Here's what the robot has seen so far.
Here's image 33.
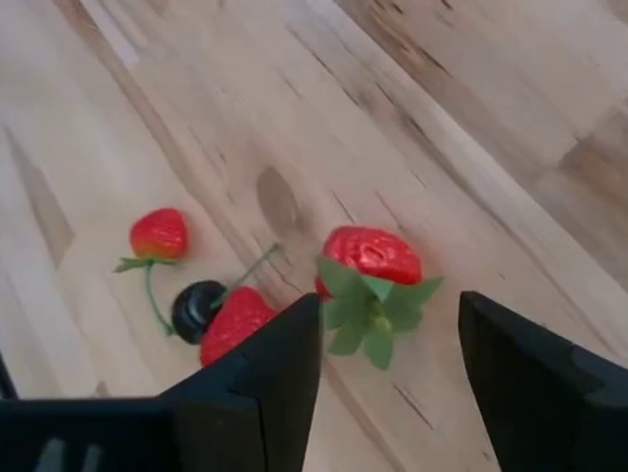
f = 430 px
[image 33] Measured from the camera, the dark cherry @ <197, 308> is 165 mm away.
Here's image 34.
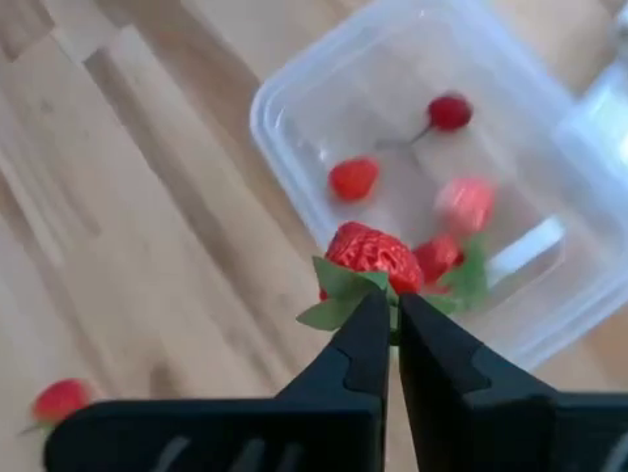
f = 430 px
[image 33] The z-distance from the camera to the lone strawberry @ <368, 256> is 113 mm.
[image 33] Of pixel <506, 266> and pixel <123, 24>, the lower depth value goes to pixel <506, 266>.
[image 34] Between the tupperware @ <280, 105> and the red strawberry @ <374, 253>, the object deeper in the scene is the tupperware.
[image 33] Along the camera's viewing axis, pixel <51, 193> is 264 mm out.
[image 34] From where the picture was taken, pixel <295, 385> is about 62 mm away.
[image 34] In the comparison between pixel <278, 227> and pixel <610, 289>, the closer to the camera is pixel <610, 289>.
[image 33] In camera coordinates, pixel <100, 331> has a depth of 240 mm.
